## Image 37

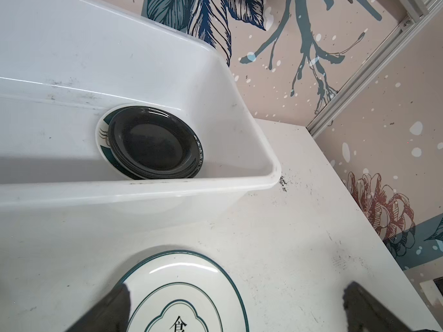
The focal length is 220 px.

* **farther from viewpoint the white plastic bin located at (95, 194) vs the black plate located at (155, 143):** The black plate.
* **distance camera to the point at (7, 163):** 0.292 m.
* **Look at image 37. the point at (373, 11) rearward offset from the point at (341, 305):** 0.140 m.
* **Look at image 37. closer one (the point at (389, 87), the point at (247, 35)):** The point at (247, 35).
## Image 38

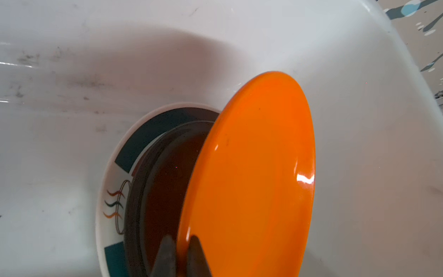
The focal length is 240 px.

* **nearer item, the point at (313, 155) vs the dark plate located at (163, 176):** The dark plate located at (163, 176).
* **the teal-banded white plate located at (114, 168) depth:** 0.166 m.
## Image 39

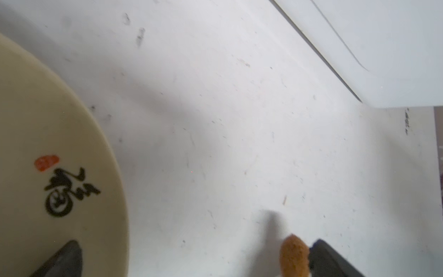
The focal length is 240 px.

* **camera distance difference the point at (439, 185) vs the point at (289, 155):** 0.461 m.
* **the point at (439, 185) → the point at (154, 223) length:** 0.793 m.
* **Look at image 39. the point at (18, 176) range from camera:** 0.080 m.
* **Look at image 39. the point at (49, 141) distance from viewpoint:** 0.085 m.
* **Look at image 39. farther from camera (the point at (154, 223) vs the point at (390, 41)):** The point at (390, 41).
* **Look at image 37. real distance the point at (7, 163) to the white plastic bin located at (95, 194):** 0.211 m.
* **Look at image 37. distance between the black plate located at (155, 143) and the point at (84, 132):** 0.107 m.
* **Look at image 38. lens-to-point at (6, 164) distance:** 0.138 m.
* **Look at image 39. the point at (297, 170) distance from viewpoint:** 0.218 m.
